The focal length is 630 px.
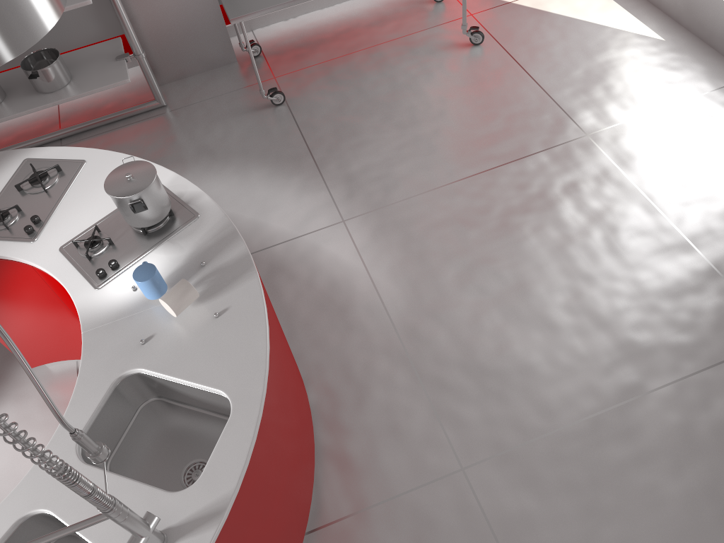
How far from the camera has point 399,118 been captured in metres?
3.92

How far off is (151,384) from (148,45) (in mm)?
3010

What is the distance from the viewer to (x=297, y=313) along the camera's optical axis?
10.2 feet

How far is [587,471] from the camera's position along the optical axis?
2.45 m

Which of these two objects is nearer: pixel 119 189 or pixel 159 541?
pixel 159 541

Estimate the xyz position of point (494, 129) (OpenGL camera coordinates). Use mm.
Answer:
(793, 852, -3750)

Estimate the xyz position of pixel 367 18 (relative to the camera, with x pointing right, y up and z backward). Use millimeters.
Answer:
(40, 1895, -4686)

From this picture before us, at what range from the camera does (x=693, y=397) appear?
258cm

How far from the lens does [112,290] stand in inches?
85.3

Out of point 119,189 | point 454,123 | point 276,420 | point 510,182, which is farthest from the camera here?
point 454,123

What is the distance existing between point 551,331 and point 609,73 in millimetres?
1989

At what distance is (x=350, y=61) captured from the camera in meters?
4.37

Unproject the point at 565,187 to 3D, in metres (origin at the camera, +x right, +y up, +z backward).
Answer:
(1.10, 0.45, -3.39)

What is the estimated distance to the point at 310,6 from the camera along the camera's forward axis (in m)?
4.80

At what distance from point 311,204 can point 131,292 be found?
1.55 m

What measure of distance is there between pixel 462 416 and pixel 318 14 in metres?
3.44

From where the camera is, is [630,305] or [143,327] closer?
[143,327]

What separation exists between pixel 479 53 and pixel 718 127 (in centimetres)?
156

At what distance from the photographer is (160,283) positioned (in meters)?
2.07

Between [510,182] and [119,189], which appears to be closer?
[119,189]

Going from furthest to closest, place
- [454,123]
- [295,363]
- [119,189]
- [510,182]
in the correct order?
1. [454,123]
2. [510,182]
3. [295,363]
4. [119,189]

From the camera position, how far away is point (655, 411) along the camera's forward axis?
2567 mm

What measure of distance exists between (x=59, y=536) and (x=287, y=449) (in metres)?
0.81
